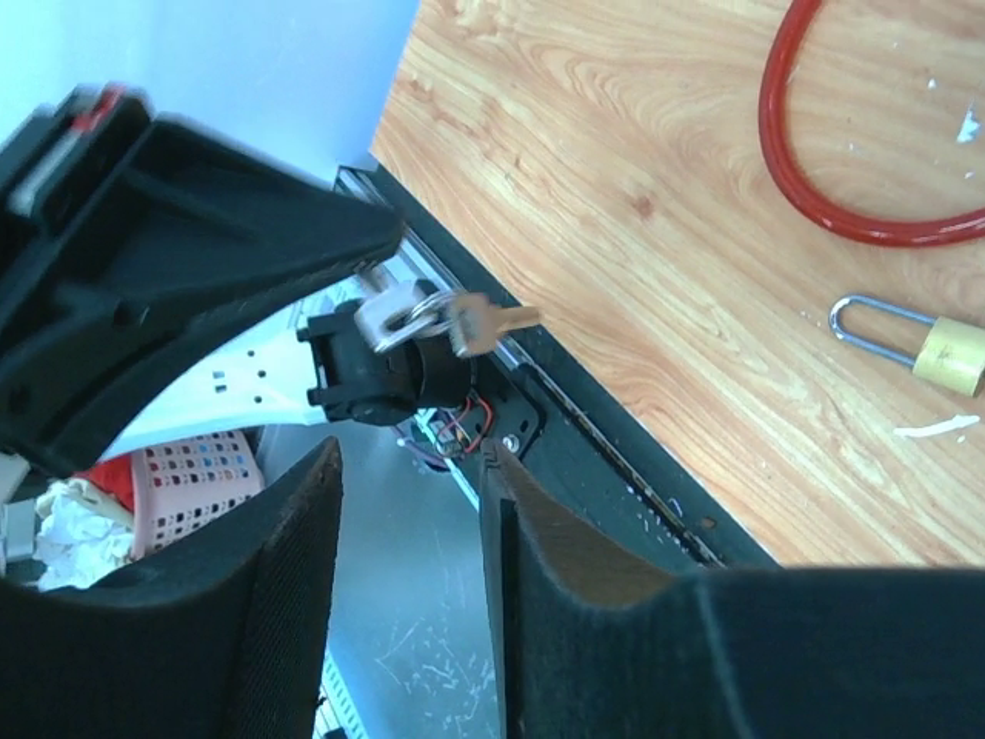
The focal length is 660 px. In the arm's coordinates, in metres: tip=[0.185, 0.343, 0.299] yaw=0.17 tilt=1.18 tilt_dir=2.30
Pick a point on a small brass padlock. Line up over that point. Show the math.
Small brass padlock: at (956, 357)
Where the gripper would land: (886, 416)
Gap right in the image: about 0.032 m
Gap up in the image: about 0.027 m
Image right, in the arm's axes = (cos(yaw), sin(yaw)) = (cos(0.17), sin(0.17)) = (0.986, 0.169)
Image up, in the arm's axes = (-sin(yaw), cos(yaw)) = (-0.169, 0.986)
Move = gap right * image right + gap up * image up = 0.032 * (0.986, 0.169) + 0.027 * (-0.169, 0.986) = (0.027, 0.032) m
New position = tip + move = (0.185, 0.343) + (0.027, 0.032) = (0.212, 0.375) m
Distance to move = sqrt(0.027^2 + 0.032^2) = 0.042 m
Lined up before the move (within 0.02 m)? 0.042 >= 0.02, so no
